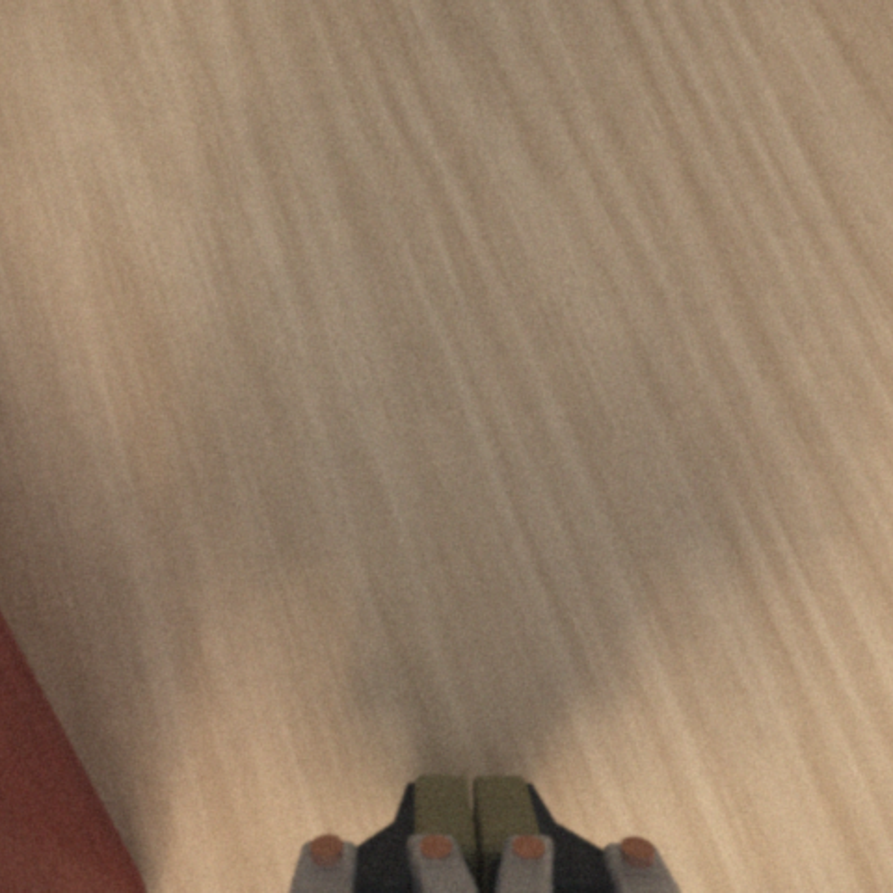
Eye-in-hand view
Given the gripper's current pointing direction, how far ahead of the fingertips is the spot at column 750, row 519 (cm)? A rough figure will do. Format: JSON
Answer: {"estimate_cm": 3}
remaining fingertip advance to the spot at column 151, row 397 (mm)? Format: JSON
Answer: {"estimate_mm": 35}
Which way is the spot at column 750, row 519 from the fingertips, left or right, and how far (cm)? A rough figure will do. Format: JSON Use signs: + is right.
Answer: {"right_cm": 6}
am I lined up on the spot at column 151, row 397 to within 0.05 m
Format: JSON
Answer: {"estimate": false}
